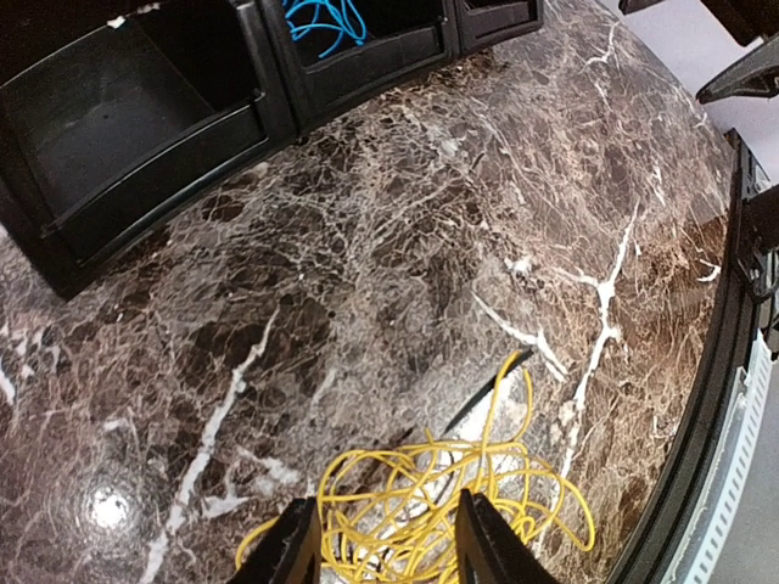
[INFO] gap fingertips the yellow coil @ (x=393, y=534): 3.4 inches
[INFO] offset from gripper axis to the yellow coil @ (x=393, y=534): right: 0.1 inches; down: 3.0 inches
